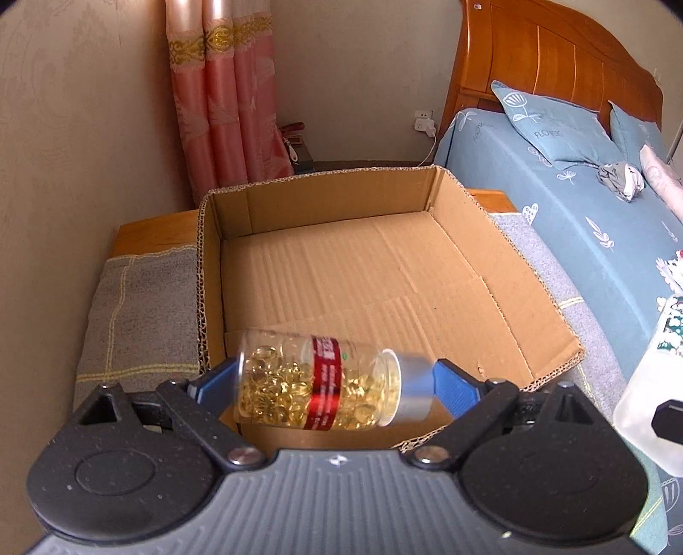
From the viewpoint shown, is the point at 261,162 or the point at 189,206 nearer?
the point at 189,206

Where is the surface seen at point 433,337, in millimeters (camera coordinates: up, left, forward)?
(-42, -80, 255)

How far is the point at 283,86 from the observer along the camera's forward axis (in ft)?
3.470

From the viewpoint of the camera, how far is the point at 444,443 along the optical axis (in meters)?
0.063

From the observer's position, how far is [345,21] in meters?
0.879

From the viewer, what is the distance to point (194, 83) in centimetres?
44.0

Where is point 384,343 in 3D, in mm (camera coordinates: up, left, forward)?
(-45, -38, 248)

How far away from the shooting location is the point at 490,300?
0.279 metres

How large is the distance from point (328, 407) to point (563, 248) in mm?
800

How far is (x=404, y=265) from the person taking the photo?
12.14 inches

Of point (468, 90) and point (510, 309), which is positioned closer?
point (510, 309)

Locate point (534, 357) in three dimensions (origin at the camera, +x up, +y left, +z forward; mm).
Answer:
(-61, -169, 231)

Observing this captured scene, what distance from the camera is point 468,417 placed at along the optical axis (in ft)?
0.242

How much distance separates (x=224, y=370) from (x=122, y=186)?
1.290 feet

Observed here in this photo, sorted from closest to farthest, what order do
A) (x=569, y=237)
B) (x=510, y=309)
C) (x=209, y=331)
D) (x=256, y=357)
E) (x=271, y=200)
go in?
(x=256, y=357)
(x=209, y=331)
(x=510, y=309)
(x=271, y=200)
(x=569, y=237)

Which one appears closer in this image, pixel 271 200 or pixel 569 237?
pixel 271 200

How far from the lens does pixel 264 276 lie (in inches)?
11.30

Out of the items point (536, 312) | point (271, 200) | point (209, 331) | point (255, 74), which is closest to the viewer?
point (209, 331)

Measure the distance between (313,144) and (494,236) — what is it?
119.4cm

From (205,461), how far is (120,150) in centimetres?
45.8

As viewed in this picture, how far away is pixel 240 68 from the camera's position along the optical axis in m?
0.512

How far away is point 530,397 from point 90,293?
0.388 m

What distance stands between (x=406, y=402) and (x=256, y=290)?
0.185m
